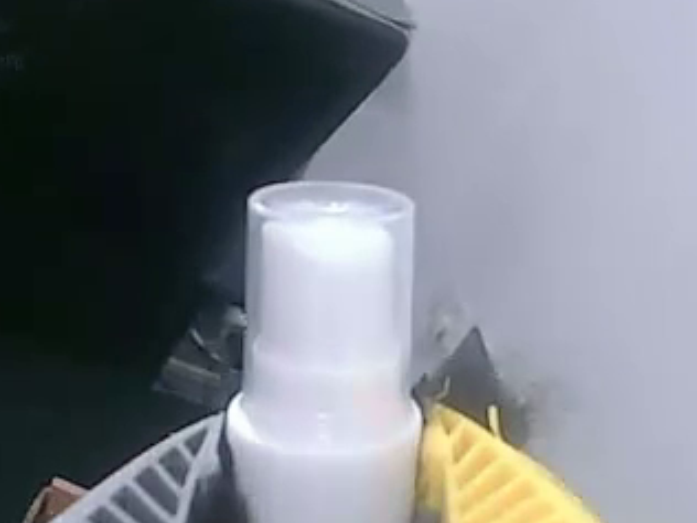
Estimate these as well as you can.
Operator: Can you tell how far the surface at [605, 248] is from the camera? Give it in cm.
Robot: 138.5 cm
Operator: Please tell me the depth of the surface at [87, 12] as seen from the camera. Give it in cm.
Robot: 56.7 cm
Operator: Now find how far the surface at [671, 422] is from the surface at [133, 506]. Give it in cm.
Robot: 112.9 cm
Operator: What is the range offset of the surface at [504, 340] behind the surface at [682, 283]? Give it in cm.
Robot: 32.4 cm
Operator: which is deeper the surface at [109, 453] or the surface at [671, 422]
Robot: The surface at [671, 422]
